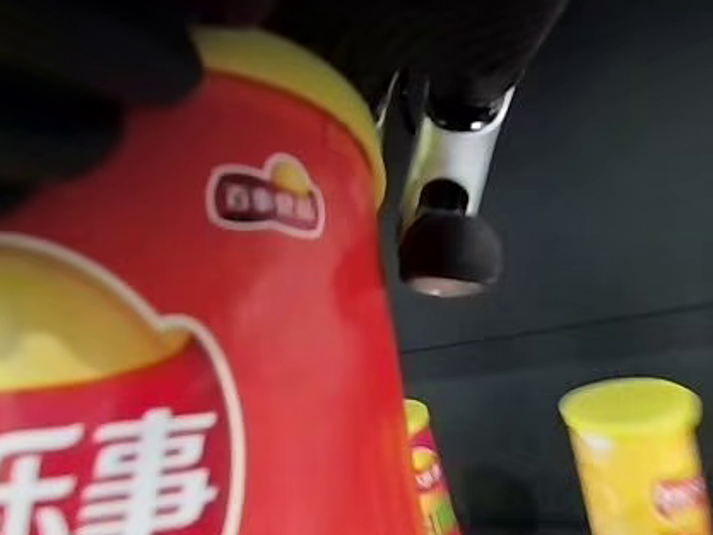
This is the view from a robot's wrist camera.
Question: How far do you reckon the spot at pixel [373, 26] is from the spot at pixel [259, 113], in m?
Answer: 0.019 metres

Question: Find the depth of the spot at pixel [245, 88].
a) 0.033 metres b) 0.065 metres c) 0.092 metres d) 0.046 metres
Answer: b)

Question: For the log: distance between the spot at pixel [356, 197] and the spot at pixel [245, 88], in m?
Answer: 0.021 metres

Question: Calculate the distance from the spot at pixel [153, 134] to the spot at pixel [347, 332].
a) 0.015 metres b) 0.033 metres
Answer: b)

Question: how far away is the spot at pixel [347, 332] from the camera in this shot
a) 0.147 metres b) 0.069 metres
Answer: b)

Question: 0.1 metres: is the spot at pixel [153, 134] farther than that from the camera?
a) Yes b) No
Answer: b)

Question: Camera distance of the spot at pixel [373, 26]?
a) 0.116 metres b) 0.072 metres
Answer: b)

